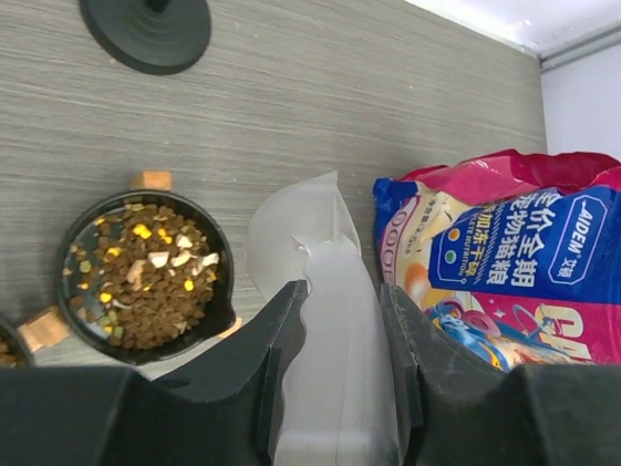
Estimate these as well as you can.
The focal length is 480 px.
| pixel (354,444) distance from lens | 95mm |
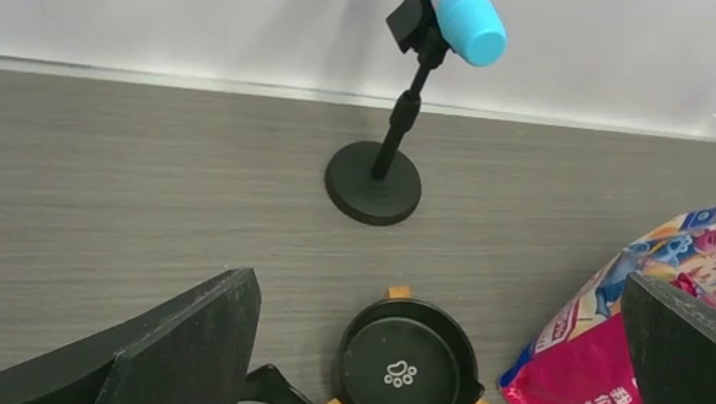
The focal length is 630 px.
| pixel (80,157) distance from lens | 666mm |
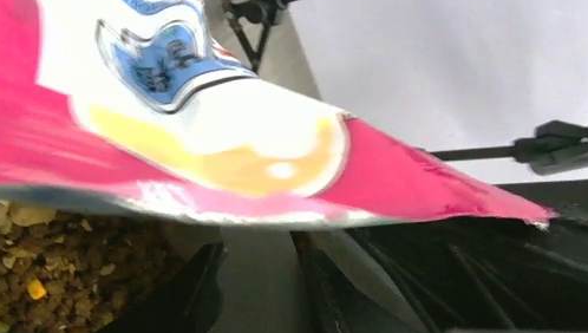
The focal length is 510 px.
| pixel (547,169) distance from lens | 462mm |
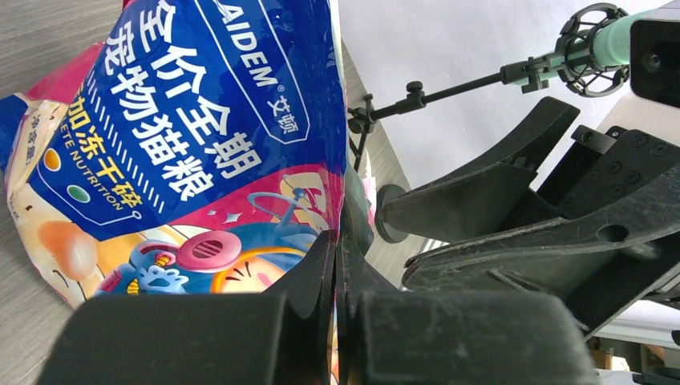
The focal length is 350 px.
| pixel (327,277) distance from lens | 91mm |
